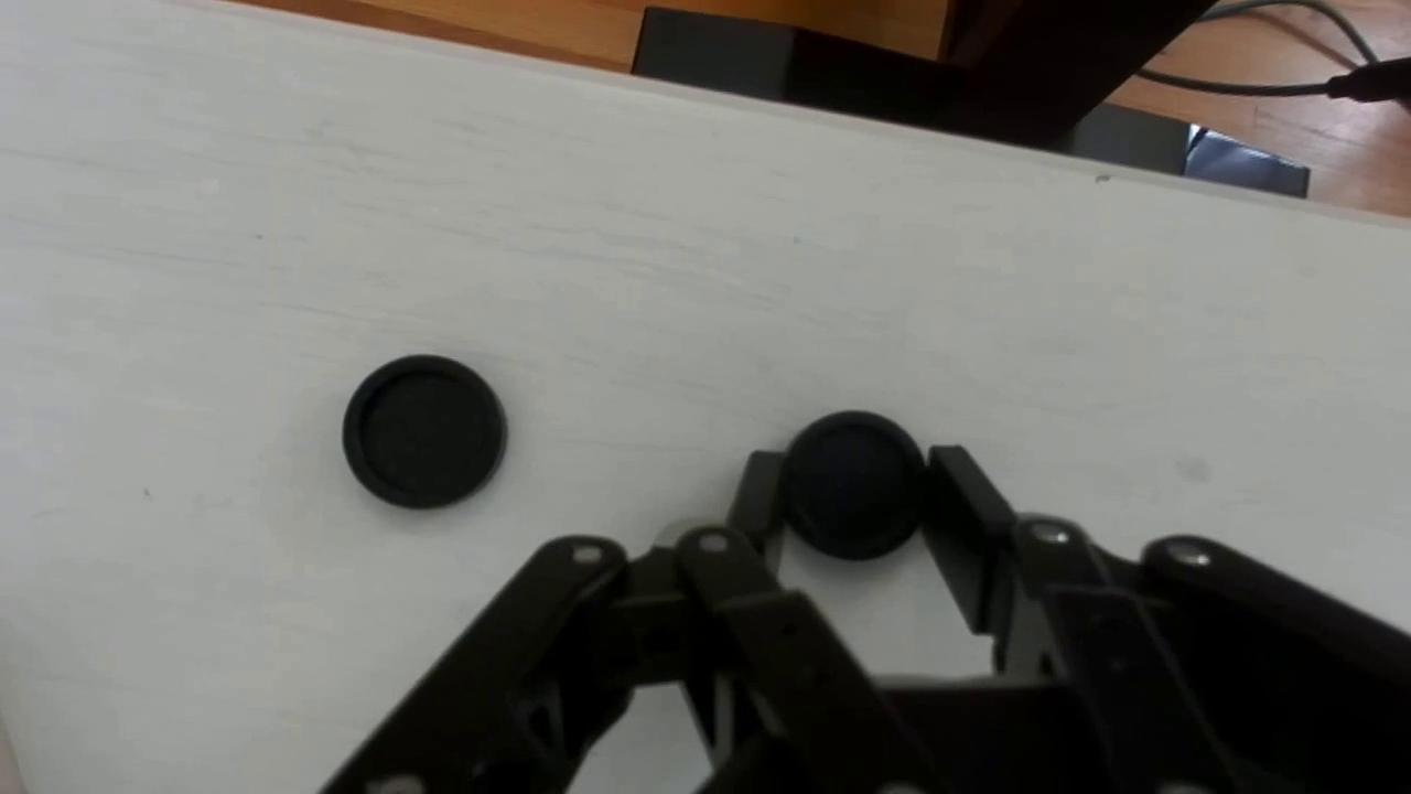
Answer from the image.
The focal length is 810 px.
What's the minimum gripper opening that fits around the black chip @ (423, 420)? Something like 0.031 m.
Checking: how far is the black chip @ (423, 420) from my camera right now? 0.162 m from the camera.
